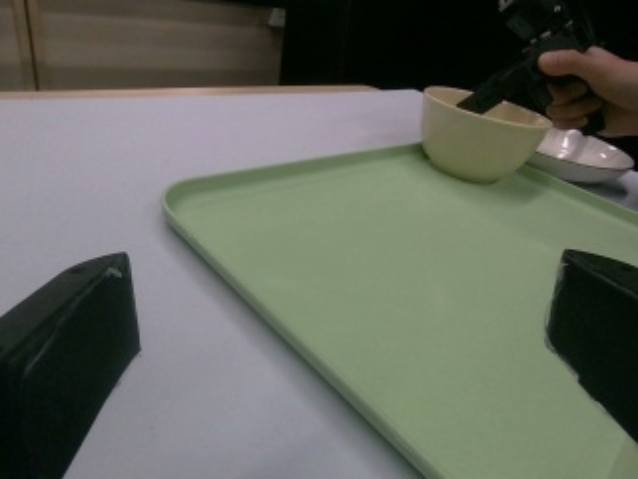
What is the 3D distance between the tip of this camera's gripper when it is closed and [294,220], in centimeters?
17.6

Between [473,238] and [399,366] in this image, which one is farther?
[473,238]

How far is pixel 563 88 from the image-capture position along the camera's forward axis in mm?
419

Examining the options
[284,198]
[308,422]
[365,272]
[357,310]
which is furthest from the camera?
[284,198]

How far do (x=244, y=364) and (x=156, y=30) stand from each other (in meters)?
1.56

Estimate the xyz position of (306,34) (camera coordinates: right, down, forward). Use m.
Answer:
(-0.040, -0.620, 1.308)

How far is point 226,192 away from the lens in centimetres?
30.0

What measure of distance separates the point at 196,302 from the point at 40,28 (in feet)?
4.71

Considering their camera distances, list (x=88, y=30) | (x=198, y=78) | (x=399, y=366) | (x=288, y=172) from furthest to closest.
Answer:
(x=198, y=78)
(x=88, y=30)
(x=288, y=172)
(x=399, y=366)

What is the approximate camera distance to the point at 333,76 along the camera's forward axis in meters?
1.22

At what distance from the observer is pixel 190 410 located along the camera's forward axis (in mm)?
159

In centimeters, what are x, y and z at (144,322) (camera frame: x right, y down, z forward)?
(-7.8, 3.7, 19.0)

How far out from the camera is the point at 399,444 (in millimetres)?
157

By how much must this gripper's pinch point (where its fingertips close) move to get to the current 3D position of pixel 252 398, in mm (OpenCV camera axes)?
(-31, 55, 55)

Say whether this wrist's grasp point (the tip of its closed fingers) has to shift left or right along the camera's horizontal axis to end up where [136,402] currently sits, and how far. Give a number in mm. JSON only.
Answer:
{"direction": "left", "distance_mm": 72}

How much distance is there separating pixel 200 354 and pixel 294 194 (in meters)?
0.16

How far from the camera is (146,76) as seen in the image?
58.80 inches

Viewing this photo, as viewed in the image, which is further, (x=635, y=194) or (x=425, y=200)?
(x=635, y=194)

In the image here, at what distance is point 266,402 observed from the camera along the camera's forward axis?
16.9 centimetres

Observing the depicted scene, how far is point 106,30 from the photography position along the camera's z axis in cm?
134.6

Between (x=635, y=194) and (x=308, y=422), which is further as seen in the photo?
(x=635, y=194)

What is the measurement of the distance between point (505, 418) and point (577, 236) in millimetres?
229

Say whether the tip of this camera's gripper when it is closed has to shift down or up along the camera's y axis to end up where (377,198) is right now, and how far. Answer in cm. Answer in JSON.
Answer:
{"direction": "up", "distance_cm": 4.0}

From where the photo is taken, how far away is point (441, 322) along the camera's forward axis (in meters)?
0.23

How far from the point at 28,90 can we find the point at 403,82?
1128 mm

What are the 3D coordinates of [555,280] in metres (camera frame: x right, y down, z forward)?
(0.157, 0.027, 0.294)

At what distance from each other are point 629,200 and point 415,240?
30.7 cm
